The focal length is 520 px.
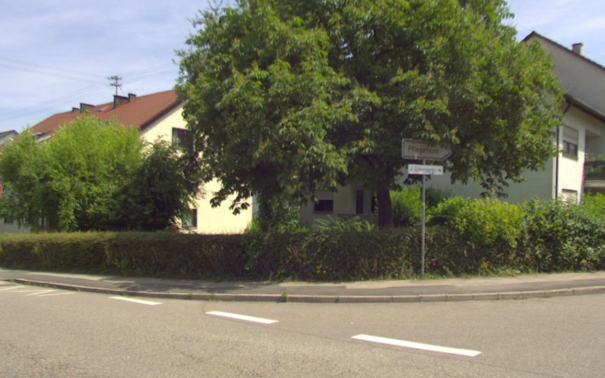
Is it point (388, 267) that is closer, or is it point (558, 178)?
point (388, 267)

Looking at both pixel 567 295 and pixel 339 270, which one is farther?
pixel 339 270

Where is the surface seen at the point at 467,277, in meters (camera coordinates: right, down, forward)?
(3.64, 1.91, 11.46)

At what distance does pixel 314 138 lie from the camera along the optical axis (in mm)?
11523

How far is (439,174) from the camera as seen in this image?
11.8m

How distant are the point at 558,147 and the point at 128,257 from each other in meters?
11.8

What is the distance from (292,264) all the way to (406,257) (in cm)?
260

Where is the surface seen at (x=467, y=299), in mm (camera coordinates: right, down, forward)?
(3060, 2000, 9599)

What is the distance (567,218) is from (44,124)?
46601 mm

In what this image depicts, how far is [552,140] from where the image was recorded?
13671 mm

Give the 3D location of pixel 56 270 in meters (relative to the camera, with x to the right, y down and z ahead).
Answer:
(-7.37, 2.38, 15.58)

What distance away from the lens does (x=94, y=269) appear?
14.6 metres

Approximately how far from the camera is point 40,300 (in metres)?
10.4

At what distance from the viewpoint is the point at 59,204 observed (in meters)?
28.5

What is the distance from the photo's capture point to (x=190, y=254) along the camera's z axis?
42.1 ft

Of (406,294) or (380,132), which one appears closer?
(406,294)

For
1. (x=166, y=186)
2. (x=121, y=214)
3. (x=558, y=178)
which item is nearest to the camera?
(x=558, y=178)

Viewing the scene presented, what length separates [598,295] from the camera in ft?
32.9

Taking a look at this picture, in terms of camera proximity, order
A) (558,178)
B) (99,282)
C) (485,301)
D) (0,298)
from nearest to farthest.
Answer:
(485,301), (0,298), (99,282), (558,178)

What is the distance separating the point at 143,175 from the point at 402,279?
19843 millimetres

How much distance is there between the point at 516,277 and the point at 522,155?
399cm

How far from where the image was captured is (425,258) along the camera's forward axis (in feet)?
38.2

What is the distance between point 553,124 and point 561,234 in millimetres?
3277
